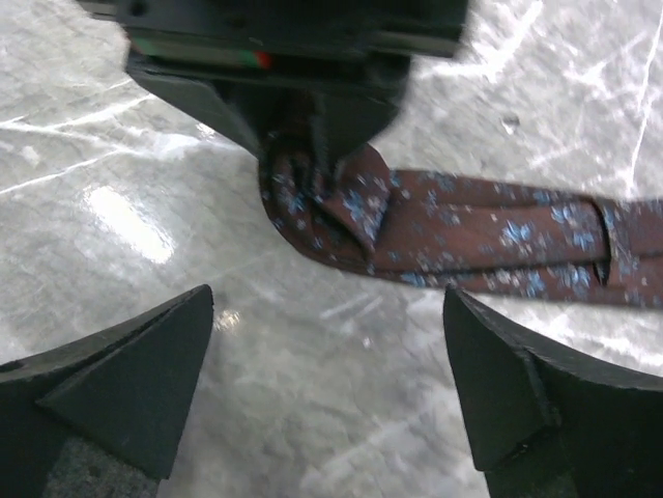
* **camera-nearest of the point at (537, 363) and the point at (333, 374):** the point at (537, 363)
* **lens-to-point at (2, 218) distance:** 15 cm
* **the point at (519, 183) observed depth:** 23 cm
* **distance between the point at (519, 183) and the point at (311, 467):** 18 cm
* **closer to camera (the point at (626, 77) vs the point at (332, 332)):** the point at (332, 332)
